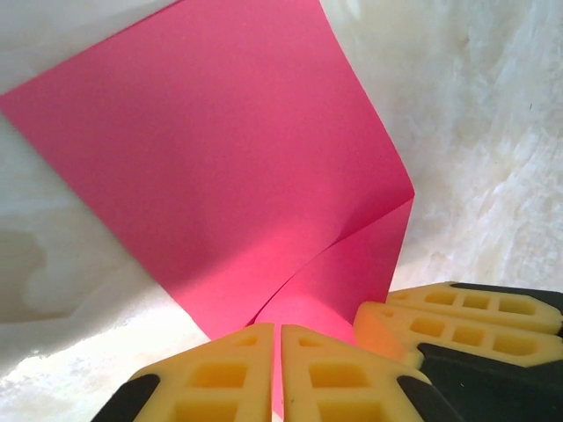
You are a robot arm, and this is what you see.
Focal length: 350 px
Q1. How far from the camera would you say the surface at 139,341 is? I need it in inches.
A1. about 4.1 in

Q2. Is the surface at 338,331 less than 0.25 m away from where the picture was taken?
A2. yes

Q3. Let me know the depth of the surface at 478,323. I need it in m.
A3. about 0.095 m

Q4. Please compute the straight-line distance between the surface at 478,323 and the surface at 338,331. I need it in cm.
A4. about 6.3 cm

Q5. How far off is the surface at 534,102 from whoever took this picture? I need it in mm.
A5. about 250 mm

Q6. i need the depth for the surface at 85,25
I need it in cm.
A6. about 7.7 cm

